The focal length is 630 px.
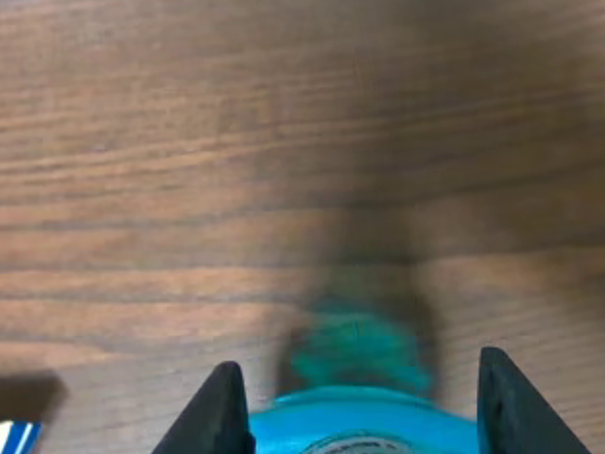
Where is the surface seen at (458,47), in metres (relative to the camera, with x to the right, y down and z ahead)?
(0.073, -0.084, 0.286)

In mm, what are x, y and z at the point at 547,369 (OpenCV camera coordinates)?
(103, 60, 260)

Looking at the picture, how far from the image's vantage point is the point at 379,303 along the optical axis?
0.27 m

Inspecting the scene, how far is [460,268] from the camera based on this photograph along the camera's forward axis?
0.27 m

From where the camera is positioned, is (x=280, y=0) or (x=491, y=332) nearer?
(x=491, y=332)

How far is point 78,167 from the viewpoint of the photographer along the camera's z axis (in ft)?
0.93

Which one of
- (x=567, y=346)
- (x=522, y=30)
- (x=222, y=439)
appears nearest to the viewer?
(x=222, y=439)

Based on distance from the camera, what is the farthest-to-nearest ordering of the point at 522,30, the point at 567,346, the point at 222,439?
1. the point at 522,30
2. the point at 567,346
3. the point at 222,439

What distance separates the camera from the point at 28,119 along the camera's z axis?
0.29 metres

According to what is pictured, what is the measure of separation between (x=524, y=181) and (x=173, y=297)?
161 millimetres

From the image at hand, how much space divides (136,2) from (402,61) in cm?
12.8

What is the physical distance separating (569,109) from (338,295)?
0.445 ft

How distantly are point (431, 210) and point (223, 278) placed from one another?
3.71 inches

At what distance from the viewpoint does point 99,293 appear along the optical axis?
27.4 centimetres

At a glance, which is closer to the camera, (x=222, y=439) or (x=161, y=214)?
(x=222, y=439)

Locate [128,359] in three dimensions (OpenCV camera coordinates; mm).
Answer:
(-71, 54, 269)

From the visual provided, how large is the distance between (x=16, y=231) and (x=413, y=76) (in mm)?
188

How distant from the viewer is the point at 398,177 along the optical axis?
0.28 m

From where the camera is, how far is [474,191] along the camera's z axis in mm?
274

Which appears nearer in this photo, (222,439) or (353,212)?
(222,439)

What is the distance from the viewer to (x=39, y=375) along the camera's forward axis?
270 millimetres

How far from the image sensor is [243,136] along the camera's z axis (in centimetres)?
28.3

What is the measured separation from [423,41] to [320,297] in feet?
0.42
